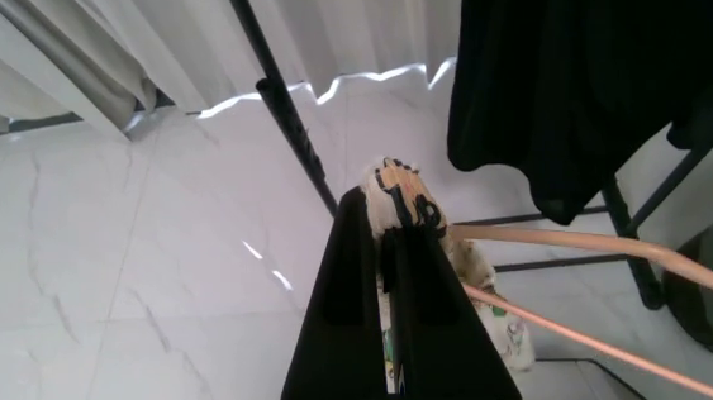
Operator: Estimate depth: the spot at (331, 32). No need to be exact. Answer in a sentence.
Robot: Its depth is about 5 feet.
Operator: Which is nearest the camera out of the spot at (236, 380) and the spot at (351, 39)? Tell me briefly.
Robot: The spot at (236, 380).
Operator: I want to know how far the spot at (174, 31) is from the camera. No need to be exact. Answer in a sentence.
Robot: I'd say 4 feet.
Operator: From the camera, how far is the spot at (39, 4)? No need to be exact. Tell me briefly.
Robot: Approximately 4 feet.
